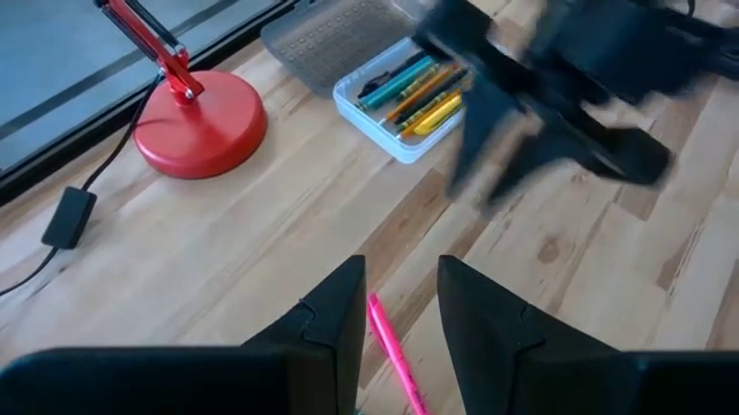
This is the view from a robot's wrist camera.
By how much should the gripper move forward to bring its tips level with the pink pen near (x=375, y=312)?
=> About 7.6 inches.
remaining TCP advance to the yellow marker near (x=447, y=108)?
=> About 15.1 inches.
on the wrist cam picture how far up or down is the pink pen near (x=375, y=312) from where the fingers aim
=> 5.8 inches down.
What two moves in the plane perpendicular to the gripper's axis would put the TCP in line with the yellow marker near (x=447, y=108)?
=> 3.2 inches to the right, 0.6 inches up.
